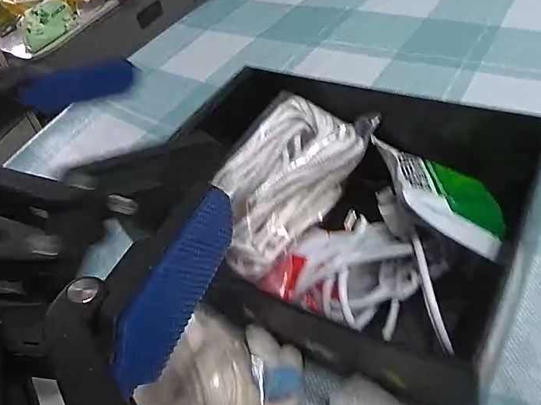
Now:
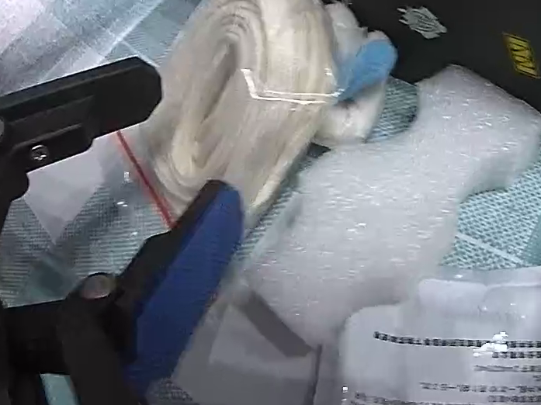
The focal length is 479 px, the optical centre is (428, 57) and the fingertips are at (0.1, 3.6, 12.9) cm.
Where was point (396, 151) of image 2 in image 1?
out of view
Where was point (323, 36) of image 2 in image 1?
[245, 377]
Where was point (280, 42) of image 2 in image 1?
[214, 388]
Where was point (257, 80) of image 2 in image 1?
out of view
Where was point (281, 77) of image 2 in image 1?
out of view
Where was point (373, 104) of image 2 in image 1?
[293, 402]
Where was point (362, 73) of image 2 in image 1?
[278, 390]
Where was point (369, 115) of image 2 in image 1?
out of view
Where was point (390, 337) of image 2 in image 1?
out of view
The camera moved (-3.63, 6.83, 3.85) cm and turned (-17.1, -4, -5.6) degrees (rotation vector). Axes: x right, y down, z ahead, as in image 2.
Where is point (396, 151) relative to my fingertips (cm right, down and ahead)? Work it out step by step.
In image 1: out of view, so can't triangulate
Estimated depth ≈ 12.6 cm
Right of the camera = (x - centre x) × depth / focal length = (396 - 428) × 12.6 / 479 = -0.8 cm
Down from the camera = (y - centre y) × depth / focal length = (151 - 57) × 12.6 / 479 = 2.5 cm
Offset = (right, down, depth) - fingertips = (-0.8, 2.5, 12.6) - (0.1, 3.6, 12.9) = (-0.9, -1.1, -0.3) cm
If I closed now, would that point be between the fingertips? maybe
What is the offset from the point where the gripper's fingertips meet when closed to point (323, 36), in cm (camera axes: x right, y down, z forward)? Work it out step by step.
In image 1: (245, 377)
Lens distortion: too large to triangulate
Estimated depth ≈ 12.6 cm
Right of the camera = (x - centre x) × depth / focal length = (323 - 428) × 12.6 / 479 = -2.8 cm
Down from the camera = (y - centre y) × depth / focal length = (36 - 57) × 12.6 / 479 = -0.6 cm
Offset = (right, down, depth) - fingertips = (-2.8, -0.6, 12.6) - (0.1, 3.6, 12.9) = (-2.9, -4.2, -0.3) cm
If I closed now, would that point be between the fingertips? no
